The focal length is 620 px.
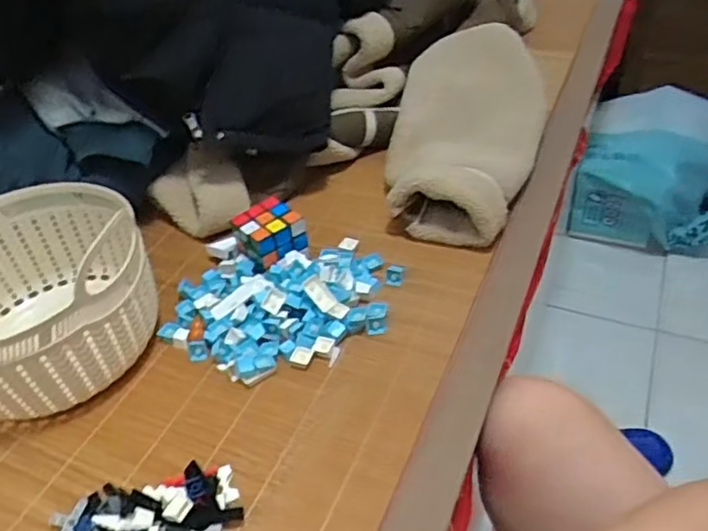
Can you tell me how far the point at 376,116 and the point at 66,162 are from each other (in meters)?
0.40

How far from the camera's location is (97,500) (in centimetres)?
50.6

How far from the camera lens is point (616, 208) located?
1325 mm

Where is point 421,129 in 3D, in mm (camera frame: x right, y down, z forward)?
(89, -179, 819)

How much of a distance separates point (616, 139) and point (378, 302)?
985 millimetres

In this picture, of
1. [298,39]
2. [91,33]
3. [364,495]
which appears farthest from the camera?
[298,39]

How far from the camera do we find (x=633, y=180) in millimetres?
1298

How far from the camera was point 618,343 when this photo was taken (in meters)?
1.22

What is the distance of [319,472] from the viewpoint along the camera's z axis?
51.6cm

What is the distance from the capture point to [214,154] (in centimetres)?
76.3

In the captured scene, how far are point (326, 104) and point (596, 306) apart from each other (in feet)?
2.44

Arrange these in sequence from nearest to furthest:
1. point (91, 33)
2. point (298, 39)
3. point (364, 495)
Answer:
point (364, 495) < point (91, 33) < point (298, 39)

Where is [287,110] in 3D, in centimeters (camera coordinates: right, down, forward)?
(-8.8, -20.2, 81.1)

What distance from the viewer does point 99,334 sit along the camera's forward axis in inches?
21.37

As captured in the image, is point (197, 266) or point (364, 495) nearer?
point (364, 495)

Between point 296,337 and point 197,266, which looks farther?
point 197,266

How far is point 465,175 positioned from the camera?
695 millimetres

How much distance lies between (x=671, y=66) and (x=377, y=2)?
836mm

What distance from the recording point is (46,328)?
1.640 ft

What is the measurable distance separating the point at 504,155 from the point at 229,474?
1.682 feet

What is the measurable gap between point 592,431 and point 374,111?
0.52 metres

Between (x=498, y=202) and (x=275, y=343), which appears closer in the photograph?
(x=275, y=343)

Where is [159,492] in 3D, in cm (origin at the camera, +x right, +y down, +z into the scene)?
(-15.3, 17.9, 49.2)
